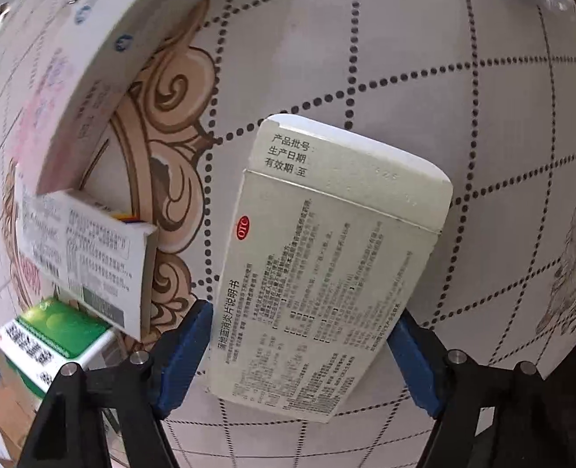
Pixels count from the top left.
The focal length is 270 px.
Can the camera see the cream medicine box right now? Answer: yes
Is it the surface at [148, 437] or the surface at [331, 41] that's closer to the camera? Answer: the surface at [148, 437]
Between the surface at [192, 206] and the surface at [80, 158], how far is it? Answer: approximately 7.6 cm
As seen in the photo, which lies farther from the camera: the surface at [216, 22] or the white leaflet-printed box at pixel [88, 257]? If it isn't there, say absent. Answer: the white leaflet-printed box at pixel [88, 257]
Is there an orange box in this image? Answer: no
